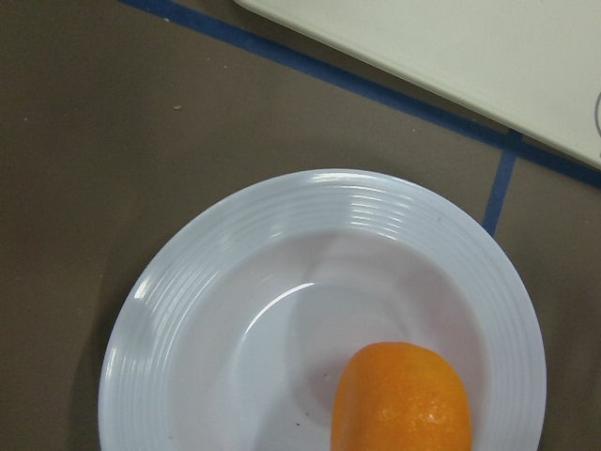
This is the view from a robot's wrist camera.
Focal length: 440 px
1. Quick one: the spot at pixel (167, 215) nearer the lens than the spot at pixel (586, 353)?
yep
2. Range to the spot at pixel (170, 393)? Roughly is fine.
21 cm
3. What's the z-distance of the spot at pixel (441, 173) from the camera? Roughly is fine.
25 cm
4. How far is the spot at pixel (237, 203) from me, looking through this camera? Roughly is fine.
20 cm
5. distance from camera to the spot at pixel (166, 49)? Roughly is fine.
23 cm
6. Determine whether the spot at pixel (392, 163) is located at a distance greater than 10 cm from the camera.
yep
